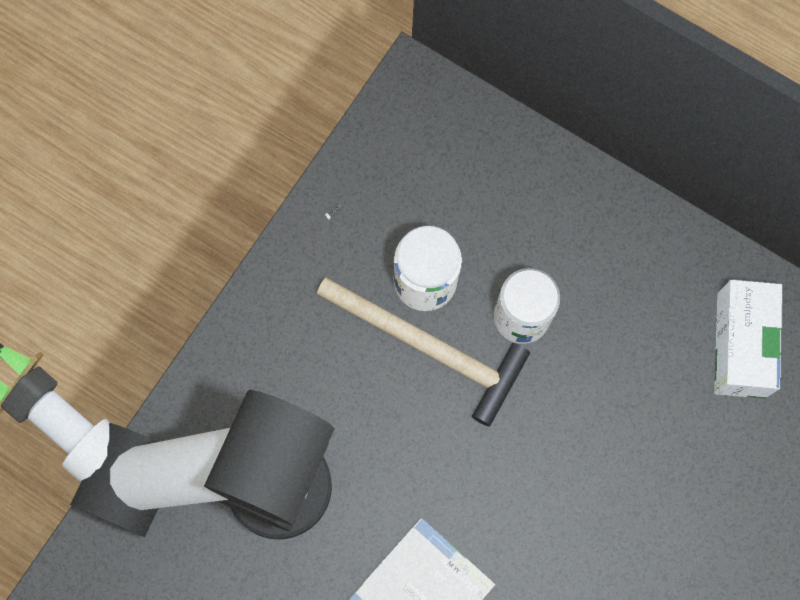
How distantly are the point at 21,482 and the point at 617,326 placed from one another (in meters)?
1.249

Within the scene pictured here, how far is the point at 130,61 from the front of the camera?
2.723m

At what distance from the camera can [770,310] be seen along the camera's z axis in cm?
173.5

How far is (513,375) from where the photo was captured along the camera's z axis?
1.758 m

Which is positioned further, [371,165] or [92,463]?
[371,165]

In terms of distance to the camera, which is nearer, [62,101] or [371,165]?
[371,165]

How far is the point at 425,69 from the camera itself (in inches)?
74.22

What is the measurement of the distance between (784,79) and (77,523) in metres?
1.011

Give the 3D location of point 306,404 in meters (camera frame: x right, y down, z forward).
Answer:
(-0.121, 0.135, 1.768)

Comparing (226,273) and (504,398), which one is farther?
(226,273)

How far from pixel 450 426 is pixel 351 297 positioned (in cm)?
21.0

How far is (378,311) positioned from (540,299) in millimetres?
217

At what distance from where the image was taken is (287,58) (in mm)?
2730

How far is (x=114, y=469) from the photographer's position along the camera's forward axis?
64.35 inches

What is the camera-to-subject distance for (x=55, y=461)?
99.44 inches

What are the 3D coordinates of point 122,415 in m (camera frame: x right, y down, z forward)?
(-0.516, 0.215, 2.549)

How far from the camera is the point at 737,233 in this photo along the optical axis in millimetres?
1834
